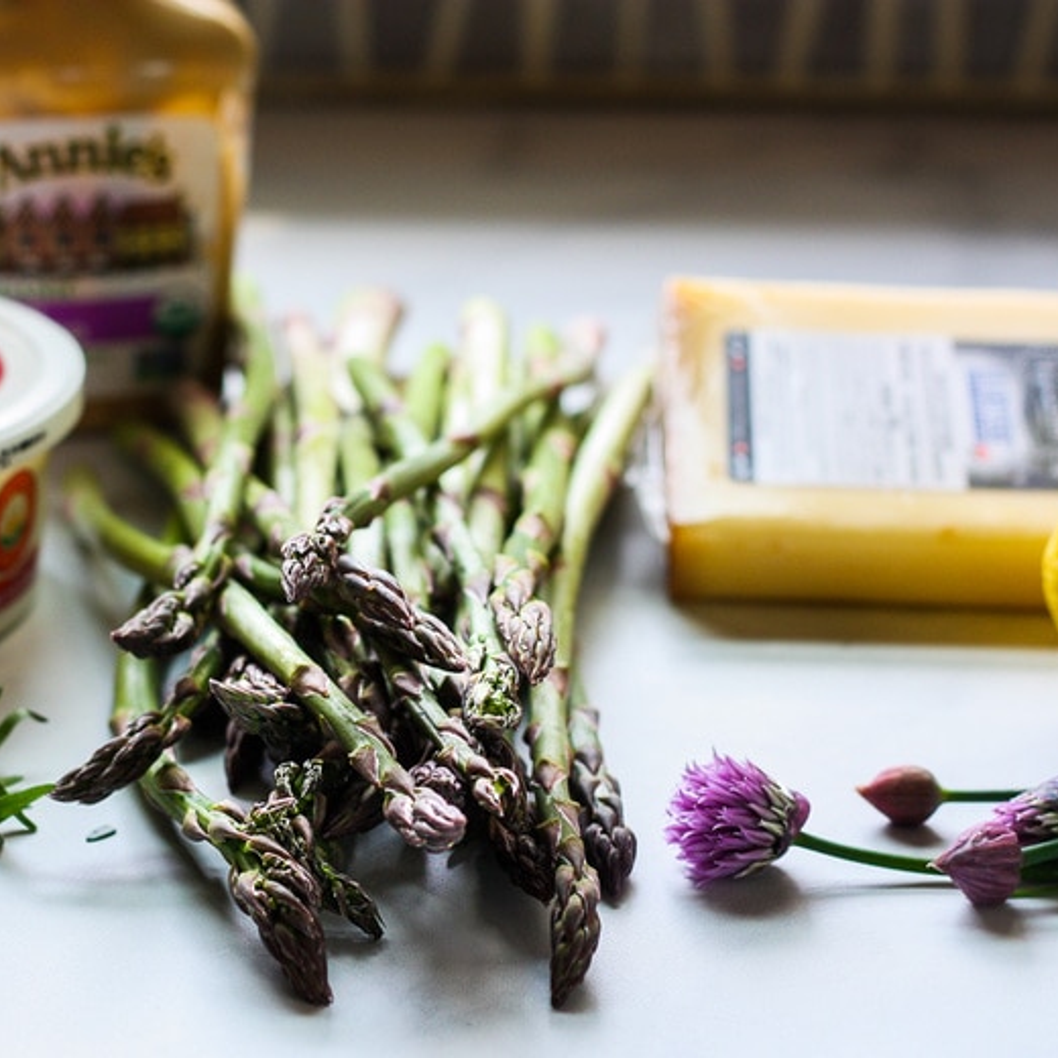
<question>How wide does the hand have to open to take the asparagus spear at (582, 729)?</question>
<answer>1 cm</answer>
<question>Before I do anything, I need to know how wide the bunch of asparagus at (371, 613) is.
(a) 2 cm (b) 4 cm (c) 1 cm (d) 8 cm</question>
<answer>d</answer>
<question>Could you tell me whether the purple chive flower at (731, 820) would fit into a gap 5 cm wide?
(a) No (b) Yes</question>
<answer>b</answer>
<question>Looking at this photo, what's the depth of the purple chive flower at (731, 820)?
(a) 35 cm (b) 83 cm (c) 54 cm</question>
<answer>c</answer>
